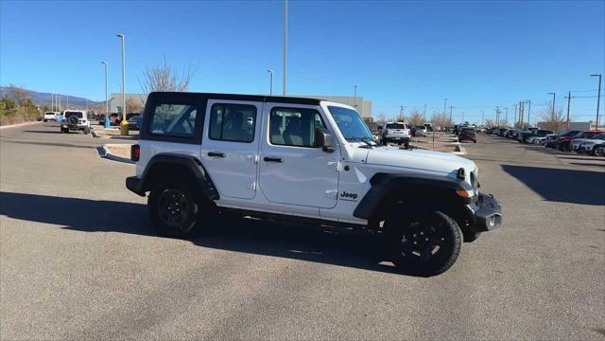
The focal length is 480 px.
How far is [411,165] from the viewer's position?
5430 mm

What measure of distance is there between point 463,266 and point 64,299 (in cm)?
441

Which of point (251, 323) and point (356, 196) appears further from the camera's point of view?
point (356, 196)

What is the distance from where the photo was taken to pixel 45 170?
13820 millimetres

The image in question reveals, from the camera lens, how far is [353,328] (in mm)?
4031

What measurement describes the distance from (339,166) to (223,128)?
1.72 meters

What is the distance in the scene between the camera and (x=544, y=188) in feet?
44.7

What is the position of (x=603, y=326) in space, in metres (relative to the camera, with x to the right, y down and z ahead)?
(2.63, 1.36, 4.19)

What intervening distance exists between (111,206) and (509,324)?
7183 millimetres

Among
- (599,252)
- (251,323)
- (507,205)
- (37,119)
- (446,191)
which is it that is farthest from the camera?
(37,119)

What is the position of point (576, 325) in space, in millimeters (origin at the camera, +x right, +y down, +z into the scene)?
(2398, 1354, 4195)

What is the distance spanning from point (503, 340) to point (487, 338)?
12cm

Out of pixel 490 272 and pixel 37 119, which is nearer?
pixel 490 272

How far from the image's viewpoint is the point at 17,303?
4.48 m

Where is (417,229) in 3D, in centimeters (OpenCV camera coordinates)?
(133, 69, 555)

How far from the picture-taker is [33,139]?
29.3 m

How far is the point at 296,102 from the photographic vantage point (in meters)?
5.98

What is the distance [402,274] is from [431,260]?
0.37 metres

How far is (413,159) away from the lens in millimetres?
5473

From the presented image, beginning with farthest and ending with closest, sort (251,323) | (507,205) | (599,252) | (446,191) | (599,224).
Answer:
(507,205), (599,224), (599,252), (446,191), (251,323)

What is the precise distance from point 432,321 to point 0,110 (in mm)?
61633

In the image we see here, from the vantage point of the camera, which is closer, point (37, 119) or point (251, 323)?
point (251, 323)

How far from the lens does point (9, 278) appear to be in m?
5.12
